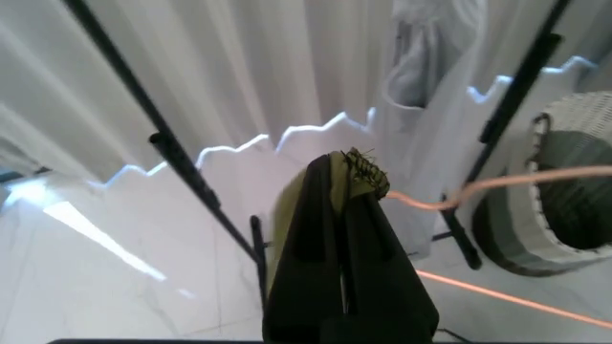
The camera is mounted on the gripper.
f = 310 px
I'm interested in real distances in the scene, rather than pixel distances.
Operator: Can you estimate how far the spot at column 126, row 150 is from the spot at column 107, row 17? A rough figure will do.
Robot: Just about 59 cm.
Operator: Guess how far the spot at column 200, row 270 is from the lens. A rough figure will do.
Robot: Depth: 118 cm.
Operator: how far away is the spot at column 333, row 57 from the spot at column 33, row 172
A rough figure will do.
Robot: They're about 148 cm apart.
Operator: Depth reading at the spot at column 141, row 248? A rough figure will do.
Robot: Approximately 125 cm.
